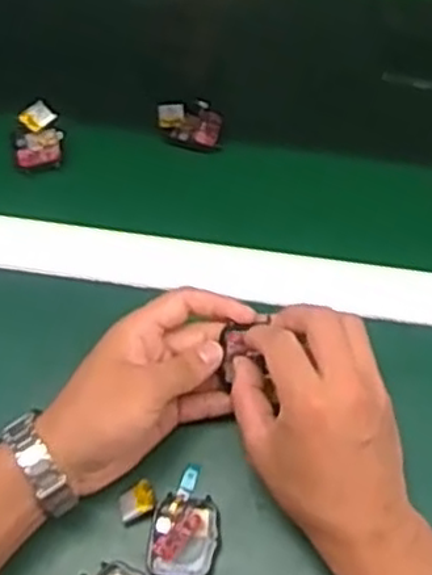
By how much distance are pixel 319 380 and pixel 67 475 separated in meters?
0.147

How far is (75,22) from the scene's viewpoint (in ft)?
5.679

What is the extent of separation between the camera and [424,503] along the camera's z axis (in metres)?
0.493

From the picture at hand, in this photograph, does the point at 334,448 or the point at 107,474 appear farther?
the point at 107,474

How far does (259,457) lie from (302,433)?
0.038 meters

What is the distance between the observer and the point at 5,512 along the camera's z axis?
1.471ft

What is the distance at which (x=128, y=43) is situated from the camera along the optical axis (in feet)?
5.439

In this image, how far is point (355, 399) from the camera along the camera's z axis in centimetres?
42.1

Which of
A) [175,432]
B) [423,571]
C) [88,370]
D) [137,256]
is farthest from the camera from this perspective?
[137,256]

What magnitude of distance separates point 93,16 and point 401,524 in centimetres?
150.0

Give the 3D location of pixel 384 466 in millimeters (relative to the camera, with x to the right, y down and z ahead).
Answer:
(89, 94, 434)

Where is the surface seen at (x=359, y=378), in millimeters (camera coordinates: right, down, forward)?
(76, 48, 429)

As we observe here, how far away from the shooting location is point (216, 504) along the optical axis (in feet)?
1.632

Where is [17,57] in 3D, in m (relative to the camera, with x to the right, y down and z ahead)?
(-0.440, -0.513, 1.798)

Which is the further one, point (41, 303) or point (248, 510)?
point (41, 303)

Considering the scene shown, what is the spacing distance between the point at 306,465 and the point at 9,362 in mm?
220

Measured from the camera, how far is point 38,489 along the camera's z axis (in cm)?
45.2

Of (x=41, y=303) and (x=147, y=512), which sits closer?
(x=147, y=512)

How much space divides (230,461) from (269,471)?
0.236ft

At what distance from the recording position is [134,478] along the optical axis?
1.648ft

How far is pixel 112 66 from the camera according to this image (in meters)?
1.724

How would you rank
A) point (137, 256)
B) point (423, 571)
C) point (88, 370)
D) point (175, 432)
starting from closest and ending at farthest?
point (423, 571) → point (88, 370) → point (175, 432) → point (137, 256)

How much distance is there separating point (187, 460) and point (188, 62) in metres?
1.453
